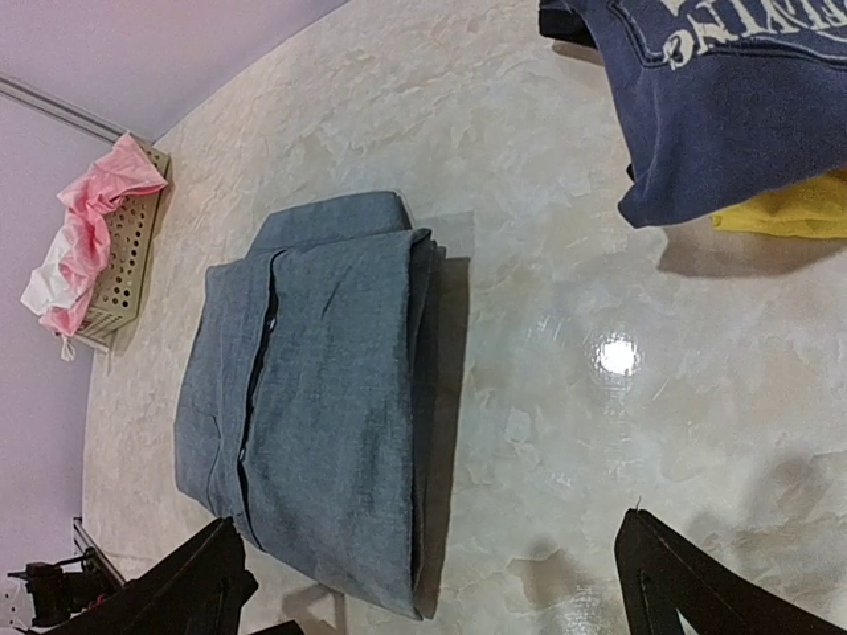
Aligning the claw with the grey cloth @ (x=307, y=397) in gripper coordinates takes 7 cm left and 6 cm down.
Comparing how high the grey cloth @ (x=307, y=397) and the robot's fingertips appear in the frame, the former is higher.
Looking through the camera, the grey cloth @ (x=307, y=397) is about 24 cm away.
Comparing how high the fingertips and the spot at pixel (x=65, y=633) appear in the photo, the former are higher.
